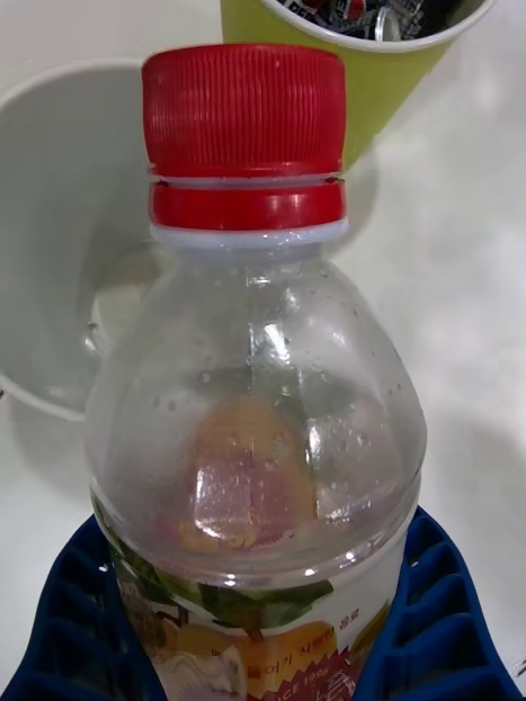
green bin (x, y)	<374, 73>
